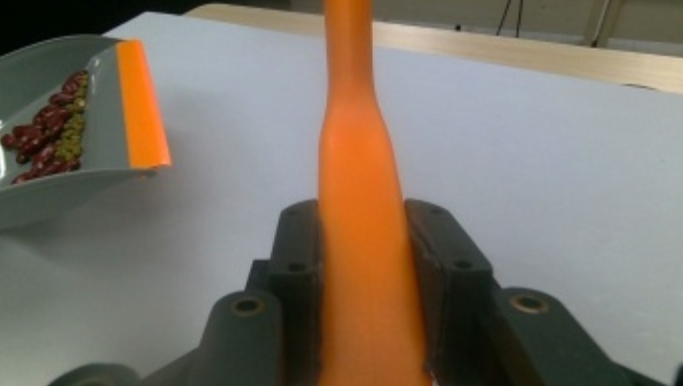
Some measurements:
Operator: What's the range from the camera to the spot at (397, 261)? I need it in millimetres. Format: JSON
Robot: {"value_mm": 94}
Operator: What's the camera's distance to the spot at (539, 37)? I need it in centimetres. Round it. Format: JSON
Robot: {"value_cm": 133}
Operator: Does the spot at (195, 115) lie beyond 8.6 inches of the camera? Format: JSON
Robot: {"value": true}
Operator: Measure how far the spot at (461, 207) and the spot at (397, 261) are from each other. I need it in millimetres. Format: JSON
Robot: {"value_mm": 159}
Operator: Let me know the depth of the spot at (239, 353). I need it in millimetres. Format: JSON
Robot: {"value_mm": 59}
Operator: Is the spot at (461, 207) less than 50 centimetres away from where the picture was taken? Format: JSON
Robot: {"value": true}
